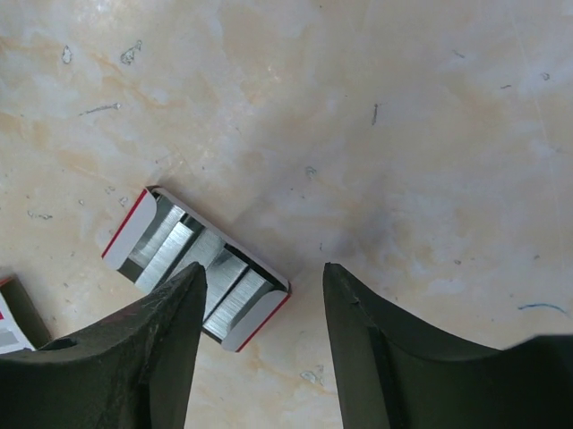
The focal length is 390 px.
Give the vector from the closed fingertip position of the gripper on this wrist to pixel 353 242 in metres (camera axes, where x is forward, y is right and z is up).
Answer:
(0.007, 0.035, 0.010)

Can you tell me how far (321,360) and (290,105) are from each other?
0.369 feet

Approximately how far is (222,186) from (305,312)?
2.56 inches

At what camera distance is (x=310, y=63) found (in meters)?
0.135

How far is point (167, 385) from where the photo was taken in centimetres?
9.1

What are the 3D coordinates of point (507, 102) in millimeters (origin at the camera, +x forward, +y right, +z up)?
(134, 75, 38)

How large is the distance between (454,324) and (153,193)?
0.440ft

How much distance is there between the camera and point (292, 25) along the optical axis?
0.132 metres

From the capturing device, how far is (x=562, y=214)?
144 millimetres

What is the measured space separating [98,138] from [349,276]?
11.0cm

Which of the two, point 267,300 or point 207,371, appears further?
point 207,371

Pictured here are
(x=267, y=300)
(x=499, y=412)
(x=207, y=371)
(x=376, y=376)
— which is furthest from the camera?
(x=207, y=371)

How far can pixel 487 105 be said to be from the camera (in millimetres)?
135

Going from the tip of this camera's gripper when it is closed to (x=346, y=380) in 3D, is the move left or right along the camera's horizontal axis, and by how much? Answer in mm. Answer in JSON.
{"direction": "right", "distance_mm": 24}

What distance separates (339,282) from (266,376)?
3.51 inches

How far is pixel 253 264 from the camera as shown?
0.154 metres

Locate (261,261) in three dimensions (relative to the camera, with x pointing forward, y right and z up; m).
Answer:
(0.160, -0.010, -0.019)

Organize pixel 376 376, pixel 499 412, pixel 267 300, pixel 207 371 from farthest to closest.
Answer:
pixel 207 371, pixel 267 300, pixel 376 376, pixel 499 412

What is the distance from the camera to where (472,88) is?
0.133 metres

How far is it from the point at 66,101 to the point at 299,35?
0.093 meters

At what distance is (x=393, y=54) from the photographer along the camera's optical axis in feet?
0.433

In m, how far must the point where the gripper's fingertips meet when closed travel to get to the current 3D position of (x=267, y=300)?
0.015

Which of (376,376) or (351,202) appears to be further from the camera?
(351,202)

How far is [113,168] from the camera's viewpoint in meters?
0.155

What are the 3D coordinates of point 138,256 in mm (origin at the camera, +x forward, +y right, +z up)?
(155, -60, -17)

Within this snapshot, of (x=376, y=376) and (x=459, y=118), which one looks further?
(x=459, y=118)

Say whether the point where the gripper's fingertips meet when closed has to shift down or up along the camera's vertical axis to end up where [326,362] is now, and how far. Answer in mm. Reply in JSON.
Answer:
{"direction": "down", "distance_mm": 46}
